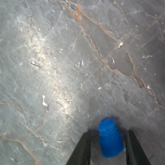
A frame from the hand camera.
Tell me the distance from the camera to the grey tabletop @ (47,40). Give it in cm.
10 cm.
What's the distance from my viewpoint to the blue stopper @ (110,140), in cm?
9 cm.
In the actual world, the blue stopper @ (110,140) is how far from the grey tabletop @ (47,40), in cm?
8 cm.
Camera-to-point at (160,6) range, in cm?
8 cm.
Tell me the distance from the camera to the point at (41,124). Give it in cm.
11 cm.
